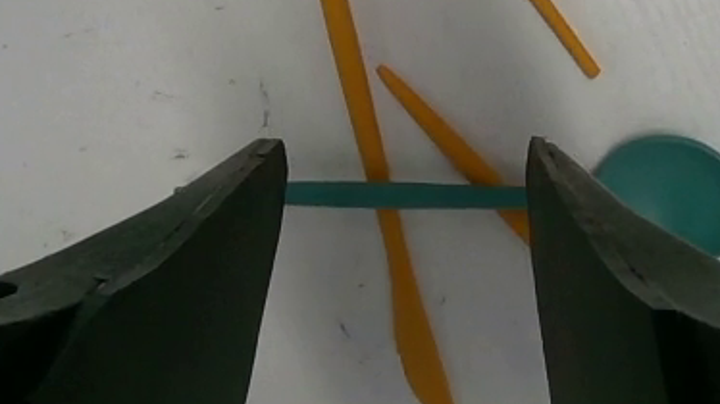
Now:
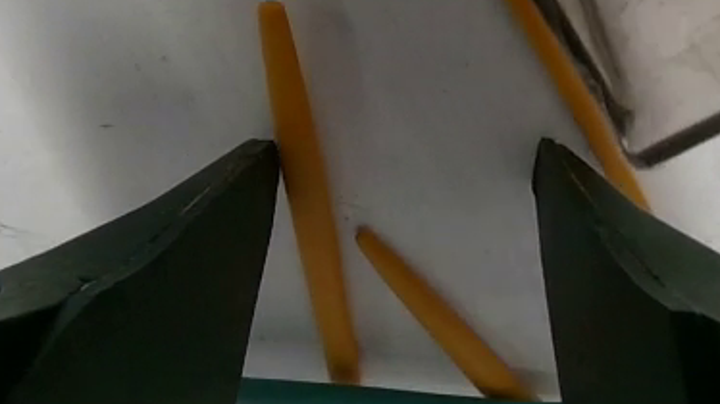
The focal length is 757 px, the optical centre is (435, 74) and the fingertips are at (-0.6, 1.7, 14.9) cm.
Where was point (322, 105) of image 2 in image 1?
out of view
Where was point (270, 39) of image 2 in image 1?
out of view
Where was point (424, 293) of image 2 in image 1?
[428, 114]
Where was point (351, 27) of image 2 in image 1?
out of view
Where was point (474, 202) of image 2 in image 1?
[451, 35]
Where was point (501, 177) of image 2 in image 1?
[467, 14]
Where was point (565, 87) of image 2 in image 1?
out of view
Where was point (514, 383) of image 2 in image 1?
[491, 175]
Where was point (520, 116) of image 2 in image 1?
out of view
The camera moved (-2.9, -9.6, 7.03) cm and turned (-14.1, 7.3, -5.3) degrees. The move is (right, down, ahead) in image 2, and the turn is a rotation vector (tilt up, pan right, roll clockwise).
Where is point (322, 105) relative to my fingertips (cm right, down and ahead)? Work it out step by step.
Match in image 1: out of view, so can't triangulate
Estimated depth: about 14.4 cm
Right of the camera = (x - centre x) * depth / focal length = (322 - 435) * 14.4 / 757 = -2.1 cm
Down from the camera = (y - centre y) * depth / focal length = (105 - 74) * 14.4 / 757 = 0.6 cm
Offset = (right, down, depth) - fingertips = (-2.1, 0.6, 14.4) - (-0.6, 1.7, 14.9) = (-1.5, -1.1, -0.5) cm
Between the fingers? maybe
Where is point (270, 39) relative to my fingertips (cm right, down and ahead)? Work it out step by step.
Match in image 1: out of view, so can't triangulate
Estimated depth: about 13.8 cm
Right of the camera = (x - centre x) * depth / focal length = (270 - 435) * 13.8 / 757 = -3.0 cm
Down from the camera = (y - centre y) * depth / focal length = (39 - 74) * 13.8 / 757 = -0.6 cm
Offset = (right, down, depth) - fingertips = (-3.0, -0.6, 13.8) - (-0.6, 1.7, 14.9) = (-2.4, -2.3, -1.1) cm
Between the fingers? no
